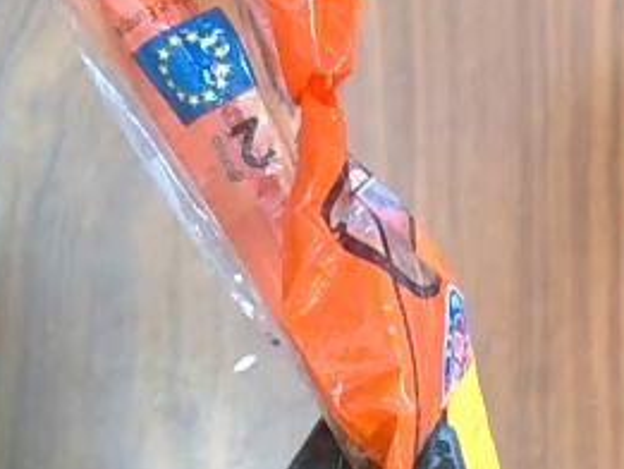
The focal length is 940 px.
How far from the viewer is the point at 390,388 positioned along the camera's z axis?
112mm

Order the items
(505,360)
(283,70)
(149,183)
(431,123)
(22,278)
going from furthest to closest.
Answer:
(431,123) → (505,360) → (149,183) → (22,278) → (283,70)

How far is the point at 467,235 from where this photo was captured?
1.086ft

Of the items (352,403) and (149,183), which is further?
(149,183)

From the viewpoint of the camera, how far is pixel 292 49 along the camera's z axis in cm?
11.1

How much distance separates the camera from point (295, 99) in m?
0.111

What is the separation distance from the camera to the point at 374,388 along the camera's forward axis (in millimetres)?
112

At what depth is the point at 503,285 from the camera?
32.9 cm

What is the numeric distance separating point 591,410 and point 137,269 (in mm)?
168

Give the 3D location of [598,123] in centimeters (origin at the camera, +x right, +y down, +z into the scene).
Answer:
(12.0, -4.7, 38.0)

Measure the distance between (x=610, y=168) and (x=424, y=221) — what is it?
10.0 cm

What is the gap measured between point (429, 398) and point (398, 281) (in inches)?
0.61

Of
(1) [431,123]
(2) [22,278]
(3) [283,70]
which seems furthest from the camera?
(1) [431,123]

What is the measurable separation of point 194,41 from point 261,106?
0.010m

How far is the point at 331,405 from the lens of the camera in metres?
0.112

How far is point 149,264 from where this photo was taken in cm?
27.9

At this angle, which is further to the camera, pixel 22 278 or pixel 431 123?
pixel 431 123

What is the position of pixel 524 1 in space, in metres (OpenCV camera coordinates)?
(0.089, -0.097, 0.386)

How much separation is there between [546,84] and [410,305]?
27.9 centimetres

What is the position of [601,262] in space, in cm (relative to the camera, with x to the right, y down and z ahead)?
(11.3, 1.1, 35.4)

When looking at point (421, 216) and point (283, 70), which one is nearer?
point (283, 70)

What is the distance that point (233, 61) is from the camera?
112 millimetres

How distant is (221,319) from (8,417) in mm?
65
